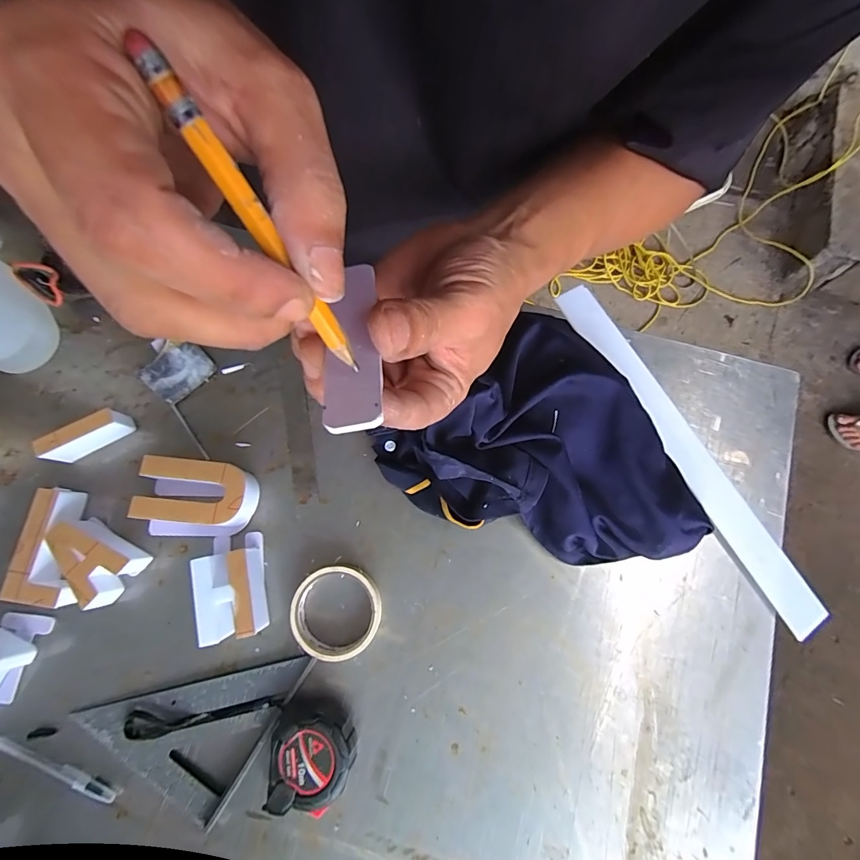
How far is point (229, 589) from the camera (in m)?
0.420
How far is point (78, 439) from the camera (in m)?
0.467
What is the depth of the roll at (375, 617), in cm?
45.2
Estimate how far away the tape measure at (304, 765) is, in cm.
41.8
